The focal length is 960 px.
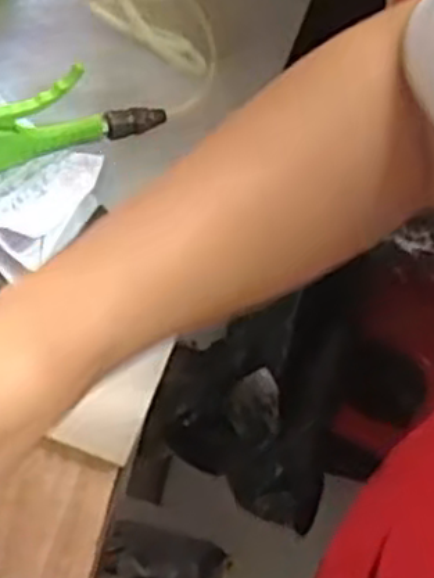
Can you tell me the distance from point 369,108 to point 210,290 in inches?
3.85

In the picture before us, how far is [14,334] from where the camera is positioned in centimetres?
33.8

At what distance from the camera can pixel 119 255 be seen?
0.362 meters

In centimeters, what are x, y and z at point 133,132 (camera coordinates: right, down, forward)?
(-6.5, -12.2, 74.2)

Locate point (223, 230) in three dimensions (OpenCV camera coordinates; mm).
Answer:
(2, -22, 366)

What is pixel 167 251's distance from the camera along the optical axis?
36.1 centimetres

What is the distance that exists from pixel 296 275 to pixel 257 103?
0.073m

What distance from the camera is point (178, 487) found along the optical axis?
1.109 metres

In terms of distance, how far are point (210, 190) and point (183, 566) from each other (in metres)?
0.703

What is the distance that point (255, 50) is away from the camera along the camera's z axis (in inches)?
31.53

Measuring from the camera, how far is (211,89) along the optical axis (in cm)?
76.8

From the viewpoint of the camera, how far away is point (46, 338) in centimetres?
34.0

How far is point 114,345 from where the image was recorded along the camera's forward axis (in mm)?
346

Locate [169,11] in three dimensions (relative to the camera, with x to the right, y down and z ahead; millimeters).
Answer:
(-39, -228, 782)

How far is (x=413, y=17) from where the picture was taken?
0.390 m
